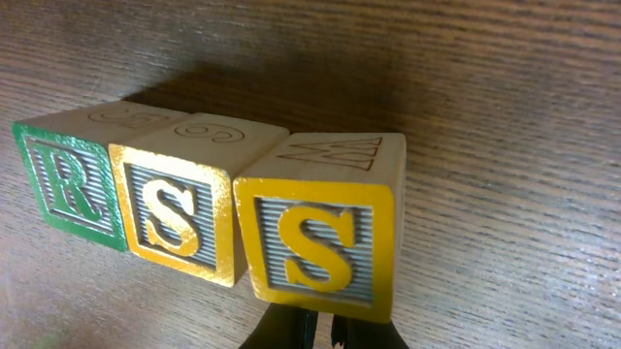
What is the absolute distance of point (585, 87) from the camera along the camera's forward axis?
61 mm

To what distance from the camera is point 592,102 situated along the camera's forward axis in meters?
0.062

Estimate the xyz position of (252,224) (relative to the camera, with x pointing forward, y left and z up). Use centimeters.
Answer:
(6.1, 1.1, -1.0)

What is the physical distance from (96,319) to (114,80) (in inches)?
5.28

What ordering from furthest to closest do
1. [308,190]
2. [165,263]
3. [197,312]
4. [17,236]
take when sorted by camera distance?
[17,236] → [197,312] → [165,263] → [308,190]

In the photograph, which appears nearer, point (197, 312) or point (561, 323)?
point (561, 323)

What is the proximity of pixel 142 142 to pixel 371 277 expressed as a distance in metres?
0.056

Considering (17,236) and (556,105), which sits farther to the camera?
(17,236)

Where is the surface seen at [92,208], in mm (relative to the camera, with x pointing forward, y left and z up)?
(77, 53, -9)

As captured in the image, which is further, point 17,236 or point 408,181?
point 17,236

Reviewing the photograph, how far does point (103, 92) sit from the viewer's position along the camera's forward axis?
0.102 m

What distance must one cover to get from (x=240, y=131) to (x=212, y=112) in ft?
0.059

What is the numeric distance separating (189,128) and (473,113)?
0.067 meters

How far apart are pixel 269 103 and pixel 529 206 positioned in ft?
0.226

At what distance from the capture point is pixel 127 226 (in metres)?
0.075

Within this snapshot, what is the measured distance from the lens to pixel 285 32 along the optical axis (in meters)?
0.076

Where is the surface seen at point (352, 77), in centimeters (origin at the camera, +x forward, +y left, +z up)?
(7.5, -1.1, 2.3)

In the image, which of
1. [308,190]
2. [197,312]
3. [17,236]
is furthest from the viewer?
[17,236]

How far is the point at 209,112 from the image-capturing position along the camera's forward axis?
92mm

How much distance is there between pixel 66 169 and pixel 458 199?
0.316ft

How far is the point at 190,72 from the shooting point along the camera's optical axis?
0.291ft

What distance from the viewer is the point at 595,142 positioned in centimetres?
6.4

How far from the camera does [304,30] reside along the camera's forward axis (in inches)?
2.94
